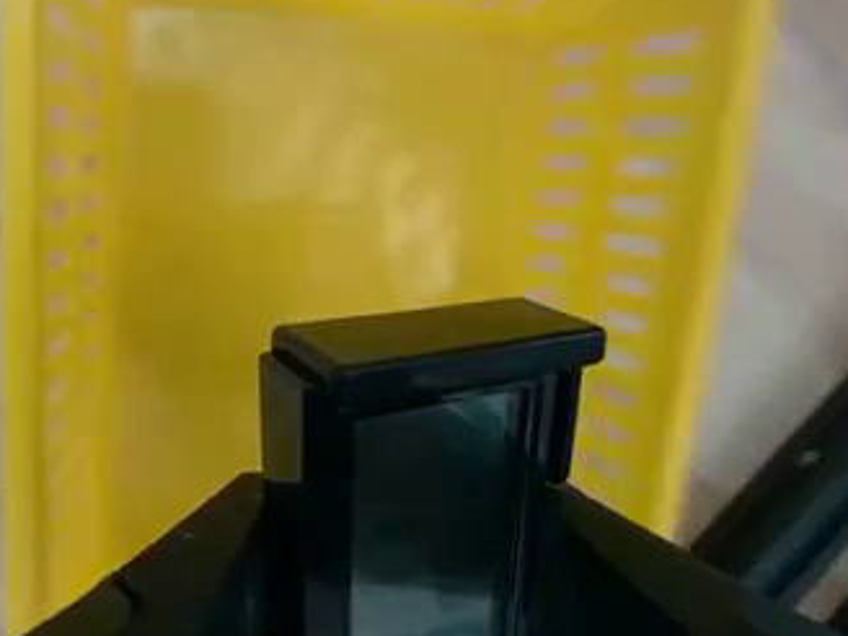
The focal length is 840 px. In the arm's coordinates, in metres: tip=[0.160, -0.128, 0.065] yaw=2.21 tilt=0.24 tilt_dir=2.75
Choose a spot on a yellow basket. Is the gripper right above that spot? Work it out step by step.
Yellow basket: at (373, 104)
Going straight down, the gripper lands at: (400, 508)
Offset right in the image: about 0.018 m (measured in the arm's xy plane; from this camera angle, the point appears left of the landing spot)
Offset up in the image: about 0.055 m
Image right, in the arm's axes = (cos(yaw), sin(yaw)) = (cos(2.21), sin(2.21)) = (-0.597, 0.803)
Image up, in the arm's axes = (-sin(yaw), cos(yaw)) = (-0.803, -0.597)
Move = offset right * image right + offset up * image up = 0.018 * (-0.597, 0.803) + 0.055 * (-0.803, -0.597) = (-0.055, -0.018) m
New position = tip + move = (0.160, -0.128) + (-0.055, -0.018) = (0.105, -0.146) m
Distance to move = sqrt((-0.055)^2 + (-0.018)^2) = 0.058 m
Lined up (within 0.02 m)? 0.058 >= 0.02, so no
